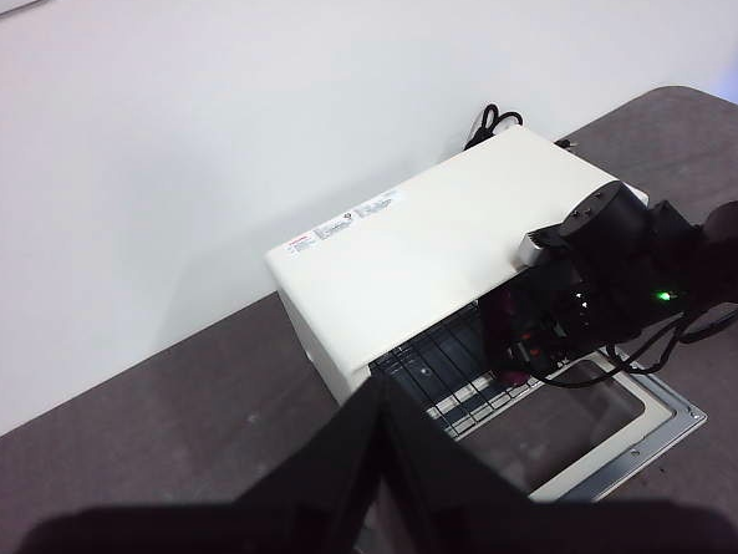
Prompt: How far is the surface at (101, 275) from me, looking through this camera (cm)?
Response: 74 centimetres

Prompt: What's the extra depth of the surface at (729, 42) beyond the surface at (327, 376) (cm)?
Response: 45 centimetres

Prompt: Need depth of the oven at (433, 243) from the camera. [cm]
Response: 57 centimetres

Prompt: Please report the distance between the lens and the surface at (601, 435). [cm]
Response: 61 centimetres

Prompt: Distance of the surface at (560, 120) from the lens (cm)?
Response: 100 centimetres

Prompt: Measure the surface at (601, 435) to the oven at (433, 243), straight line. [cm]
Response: 28 centimetres

